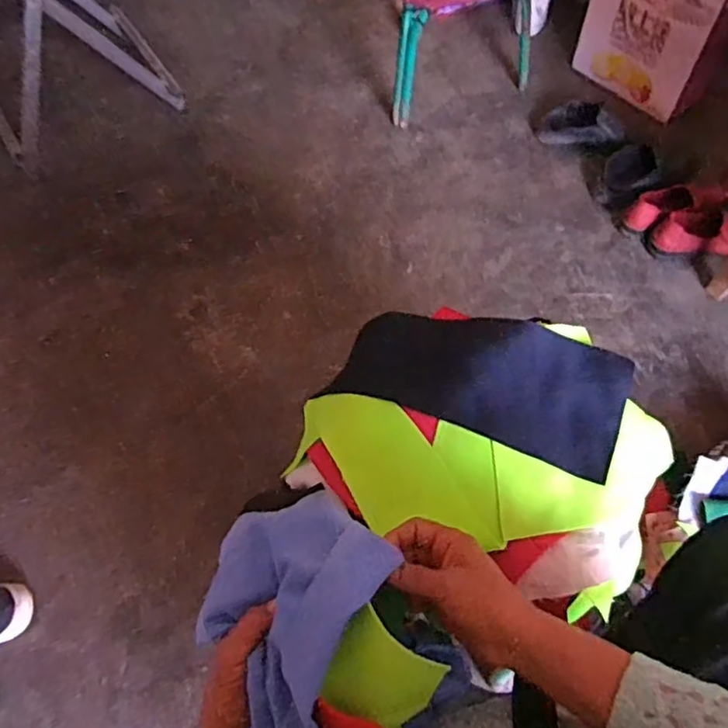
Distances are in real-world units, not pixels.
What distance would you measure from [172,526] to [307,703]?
0.65 m

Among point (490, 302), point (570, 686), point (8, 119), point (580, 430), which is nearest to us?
point (570, 686)

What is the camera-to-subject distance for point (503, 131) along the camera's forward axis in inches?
55.49

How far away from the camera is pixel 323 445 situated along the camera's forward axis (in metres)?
0.59

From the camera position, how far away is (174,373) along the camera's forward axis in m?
1.12

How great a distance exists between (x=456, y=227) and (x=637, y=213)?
354 mm

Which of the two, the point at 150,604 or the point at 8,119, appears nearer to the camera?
the point at 150,604

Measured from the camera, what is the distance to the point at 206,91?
1505mm

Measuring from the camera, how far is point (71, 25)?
121.2 cm

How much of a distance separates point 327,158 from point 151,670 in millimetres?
1069

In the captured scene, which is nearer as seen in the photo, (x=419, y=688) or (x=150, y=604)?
(x=419, y=688)

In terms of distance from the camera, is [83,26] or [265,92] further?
[265,92]

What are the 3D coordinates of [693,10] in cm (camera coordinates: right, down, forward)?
(65.9, -70.7, 119.6)

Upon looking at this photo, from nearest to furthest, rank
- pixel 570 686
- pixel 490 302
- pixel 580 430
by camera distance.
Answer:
pixel 570 686
pixel 580 430
pixel 490 302

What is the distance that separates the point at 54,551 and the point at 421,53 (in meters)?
1.40

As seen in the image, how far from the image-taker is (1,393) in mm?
1085

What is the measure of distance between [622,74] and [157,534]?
1.42m

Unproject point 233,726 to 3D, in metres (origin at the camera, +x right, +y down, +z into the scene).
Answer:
(-0.095, 0.264, 0.436)

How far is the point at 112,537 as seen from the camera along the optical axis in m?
0.99

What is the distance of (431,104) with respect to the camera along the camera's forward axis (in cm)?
150.0

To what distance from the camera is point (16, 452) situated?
3.463 feet

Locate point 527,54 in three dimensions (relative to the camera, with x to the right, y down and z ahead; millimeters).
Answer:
(381, -722, 1396)

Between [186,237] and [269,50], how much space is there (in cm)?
61.5
